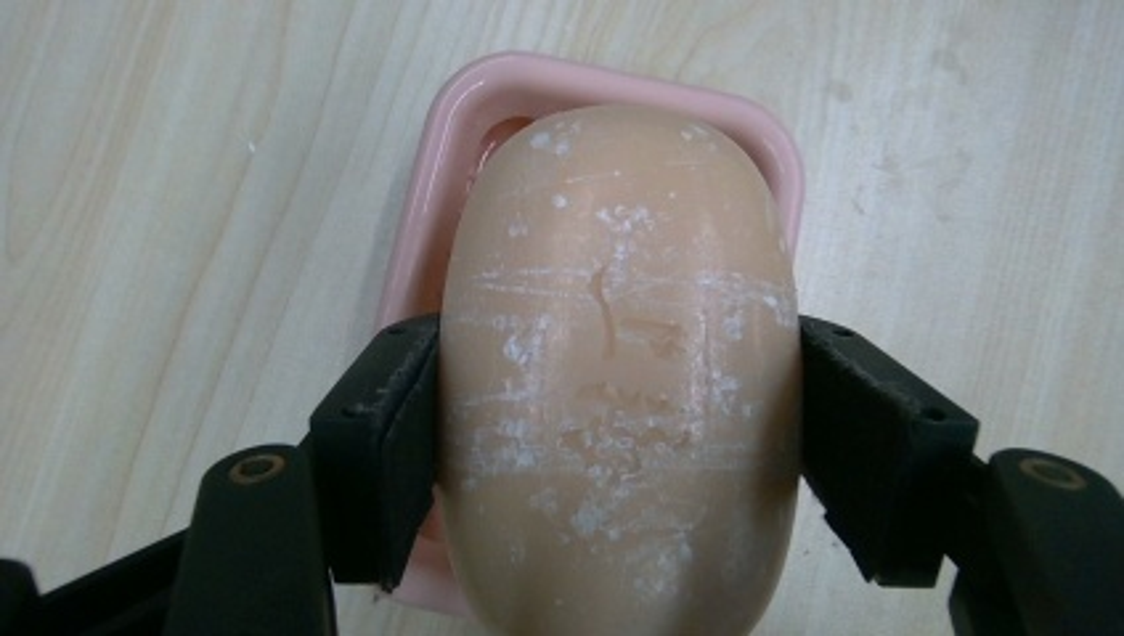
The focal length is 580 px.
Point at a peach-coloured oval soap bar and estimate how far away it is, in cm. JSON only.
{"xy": [621, 340], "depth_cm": 7.5}
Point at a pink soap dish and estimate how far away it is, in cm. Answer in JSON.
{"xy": [518, 86], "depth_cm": 12.9}
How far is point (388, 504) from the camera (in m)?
0.068
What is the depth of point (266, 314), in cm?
15.6
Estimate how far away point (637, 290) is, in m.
0.077
